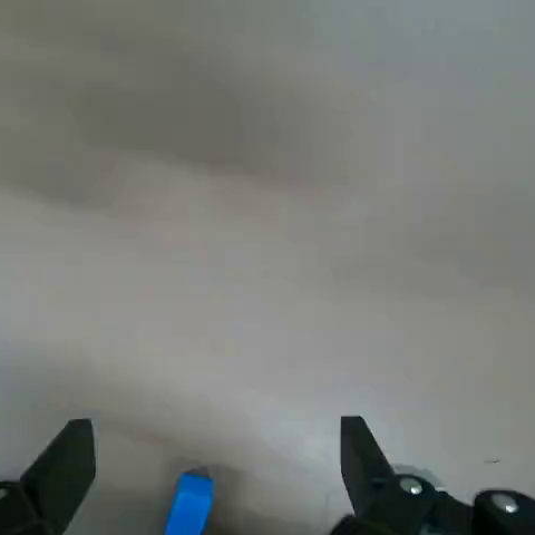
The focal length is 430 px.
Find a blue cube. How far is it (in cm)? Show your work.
Position in the image: (190, 502)
Endpoints: (172, 502), (210, 511)
Size in pixels = √((210 - 172)² + (511 - 502)²) = 39 px
Real size ≈ 2.2 cm
Distance from the camera = focal length · real size / size in pixels = 430 · 2.2 / 39 = 24.3 cm
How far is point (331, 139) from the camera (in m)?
0.235
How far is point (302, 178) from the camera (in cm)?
23.8
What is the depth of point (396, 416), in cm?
26.2
